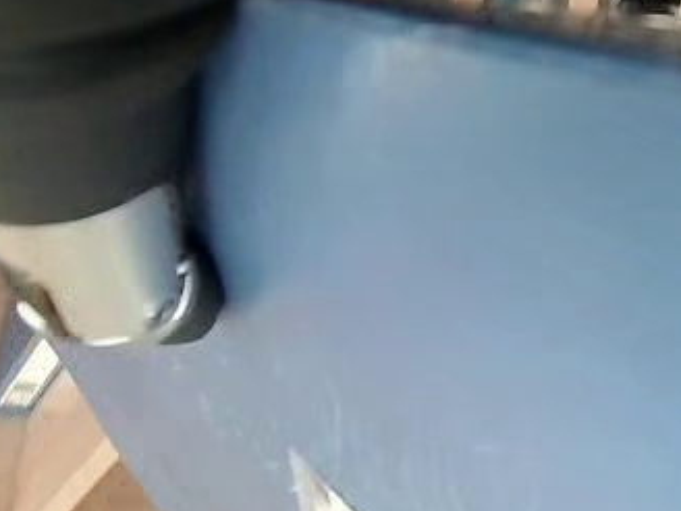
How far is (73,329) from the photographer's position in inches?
3.82

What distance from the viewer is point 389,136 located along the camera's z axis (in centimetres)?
6.4

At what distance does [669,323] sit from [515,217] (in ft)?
0.05

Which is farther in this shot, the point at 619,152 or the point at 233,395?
the point at 233,395

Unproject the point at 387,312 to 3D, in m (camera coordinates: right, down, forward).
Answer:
(0.005, 0.006, 0.074)

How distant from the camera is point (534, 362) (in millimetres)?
60

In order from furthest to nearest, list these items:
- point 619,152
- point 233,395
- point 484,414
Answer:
point 233,395
point 484,414
point 619,152

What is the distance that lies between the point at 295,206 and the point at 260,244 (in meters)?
0.01

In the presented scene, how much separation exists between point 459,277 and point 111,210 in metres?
0.05

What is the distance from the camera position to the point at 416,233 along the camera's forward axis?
2.60 inches

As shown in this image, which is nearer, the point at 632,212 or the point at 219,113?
the point at 632,212

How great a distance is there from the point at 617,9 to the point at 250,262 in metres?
0.09

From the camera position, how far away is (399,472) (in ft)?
0.28

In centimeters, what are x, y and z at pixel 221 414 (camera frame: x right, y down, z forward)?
(-2.2, 3.0, 12.8)

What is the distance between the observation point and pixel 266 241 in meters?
0.09

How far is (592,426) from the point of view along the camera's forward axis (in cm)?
5.8

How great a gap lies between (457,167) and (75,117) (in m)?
0.04

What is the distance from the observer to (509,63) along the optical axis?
50 mm

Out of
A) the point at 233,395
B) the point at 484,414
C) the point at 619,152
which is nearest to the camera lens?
the point at 619,152

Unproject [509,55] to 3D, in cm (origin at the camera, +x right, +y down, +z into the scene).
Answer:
(1.3, -1.6, 5.0)

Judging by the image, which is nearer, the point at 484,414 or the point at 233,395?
the point at 484,414

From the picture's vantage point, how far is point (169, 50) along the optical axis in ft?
0.23
